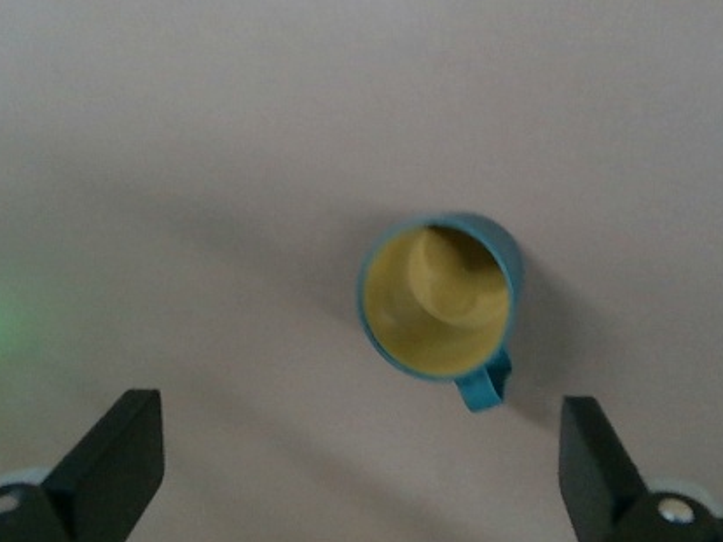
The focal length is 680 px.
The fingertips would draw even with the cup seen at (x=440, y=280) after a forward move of 273 mm.
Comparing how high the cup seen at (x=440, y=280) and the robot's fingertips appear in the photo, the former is higher.
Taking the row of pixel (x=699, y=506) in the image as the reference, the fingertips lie above it.
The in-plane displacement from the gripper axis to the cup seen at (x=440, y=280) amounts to 33 mm right and 30 mm down.
